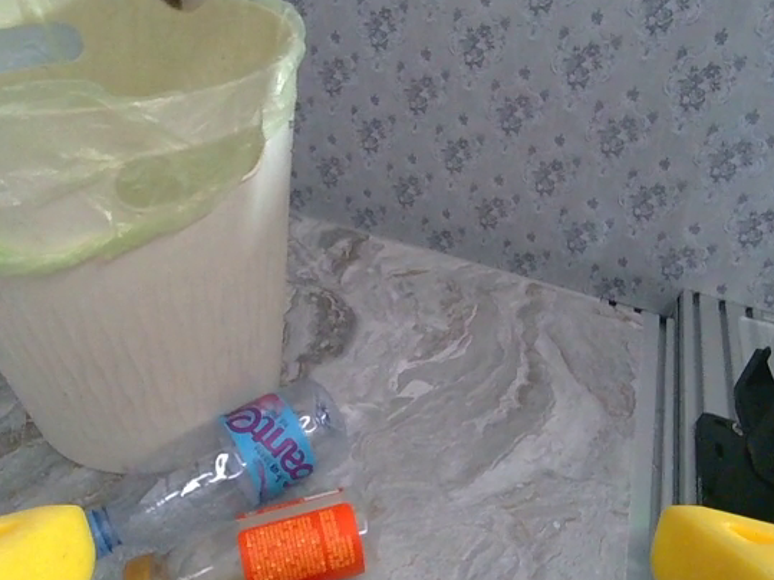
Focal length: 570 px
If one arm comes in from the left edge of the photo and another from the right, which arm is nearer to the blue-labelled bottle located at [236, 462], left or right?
left
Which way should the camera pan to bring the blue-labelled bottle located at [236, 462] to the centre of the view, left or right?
left
